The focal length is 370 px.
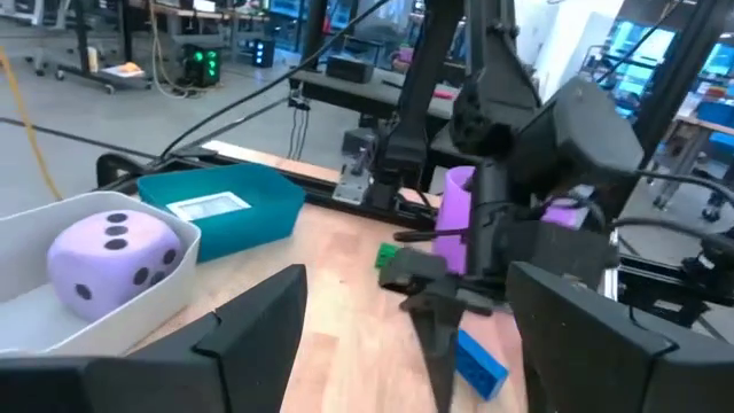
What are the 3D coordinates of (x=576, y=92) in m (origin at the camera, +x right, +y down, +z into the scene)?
(0.141, -0.081, 0.252)

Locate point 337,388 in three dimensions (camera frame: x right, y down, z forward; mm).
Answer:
(-29, 161, 335)

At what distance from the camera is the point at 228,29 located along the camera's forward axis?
490.8cm

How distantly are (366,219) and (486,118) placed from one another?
0.361m

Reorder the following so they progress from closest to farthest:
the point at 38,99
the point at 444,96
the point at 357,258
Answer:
the point at 357,258 → the point at 444,96 → the point at 38,99

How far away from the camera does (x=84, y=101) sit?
131.42 inches

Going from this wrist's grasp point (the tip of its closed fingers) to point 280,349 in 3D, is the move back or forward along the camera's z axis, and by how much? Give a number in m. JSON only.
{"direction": "back", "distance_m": 0.026}

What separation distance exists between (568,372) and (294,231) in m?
0.506

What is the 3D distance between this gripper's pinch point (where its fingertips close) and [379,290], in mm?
375

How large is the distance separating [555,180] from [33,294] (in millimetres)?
472

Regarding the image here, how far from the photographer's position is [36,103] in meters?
3.039

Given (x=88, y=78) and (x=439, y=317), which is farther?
(x=88, y=78)

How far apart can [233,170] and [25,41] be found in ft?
16.161

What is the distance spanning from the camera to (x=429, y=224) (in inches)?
25.58

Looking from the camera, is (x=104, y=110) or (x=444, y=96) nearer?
(x=444, y=96)

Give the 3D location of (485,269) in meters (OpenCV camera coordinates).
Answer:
(0.084, 0.043, 0.270)

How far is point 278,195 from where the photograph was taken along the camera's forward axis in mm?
570

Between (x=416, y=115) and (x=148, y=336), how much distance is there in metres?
0.449

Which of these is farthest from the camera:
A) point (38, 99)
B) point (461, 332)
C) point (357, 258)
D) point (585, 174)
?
point (38, 99)

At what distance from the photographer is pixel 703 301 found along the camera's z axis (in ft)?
2.102

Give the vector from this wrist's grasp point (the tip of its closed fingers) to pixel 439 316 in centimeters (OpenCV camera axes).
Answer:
(3.7, 5.3, 14.2)

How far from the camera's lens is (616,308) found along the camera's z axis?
73 millimetres

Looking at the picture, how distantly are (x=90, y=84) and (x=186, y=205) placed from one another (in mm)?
4462

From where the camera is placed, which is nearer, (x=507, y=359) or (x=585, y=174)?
(x=585, y=174)

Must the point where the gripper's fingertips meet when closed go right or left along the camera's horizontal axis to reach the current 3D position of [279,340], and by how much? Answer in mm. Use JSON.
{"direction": "left", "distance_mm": 30}

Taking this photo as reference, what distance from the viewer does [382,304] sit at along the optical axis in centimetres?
45.4

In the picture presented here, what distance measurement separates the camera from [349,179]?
71.5 centimetres
